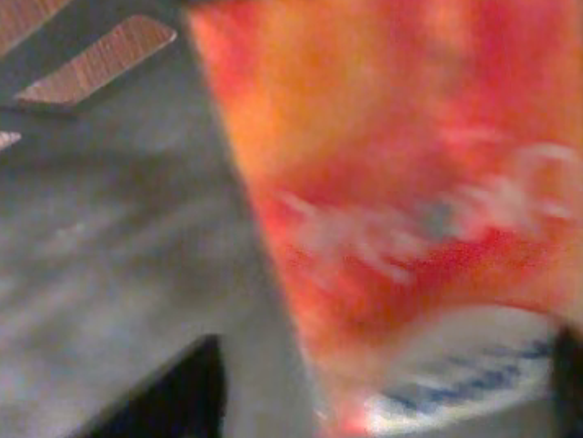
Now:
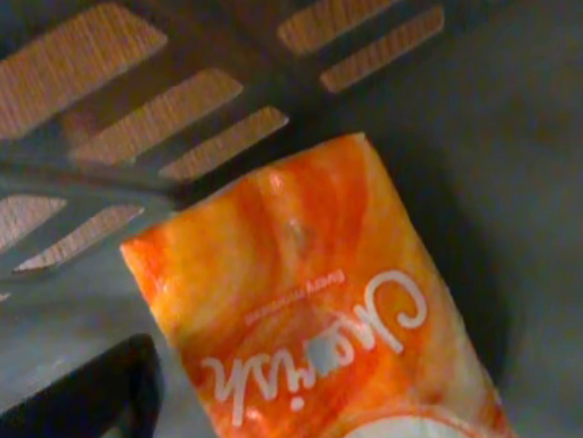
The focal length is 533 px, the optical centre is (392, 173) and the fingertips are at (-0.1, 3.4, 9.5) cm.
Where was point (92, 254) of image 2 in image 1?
[112, 95]
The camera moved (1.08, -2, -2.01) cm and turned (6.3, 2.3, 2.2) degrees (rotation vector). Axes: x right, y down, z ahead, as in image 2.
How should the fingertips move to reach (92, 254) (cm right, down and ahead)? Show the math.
Same point in image 1: (112, 95)
Lens distortion: small
Without the rotation = (112, 95) rotated by (-6.3, -2.3, -2.2) degrees = (85, 164)
Disparity in y = 164 − 254 = -90 px
Pixels from centre = 164 − 173 = -9 px
Depth = (focal length × move down − pixels from centre × move ahead) / disparity = (533 × (-2) − (-9) × (-2.01)) / (-90) = (-1066 − 18.09) / (-90) = -1084.09 / (-90) = 12.0 cm
Right of the camera = (x − centre x) × depth / focal length = (92 − 392) × 12.0 / 533 = -6.8 cm
Down from the camera = (y − centre y) × depth / focal length = (254 − 173) × 12.0 / 533 = 1.8 cm
From the fingertips = (right, down, depth) − fingertips = (-6.8, 1.8, 12.0) − (-0.1, 3.4, 9.5) = (-6.7, -1.6, 2.5) cm
Between the fingers? no
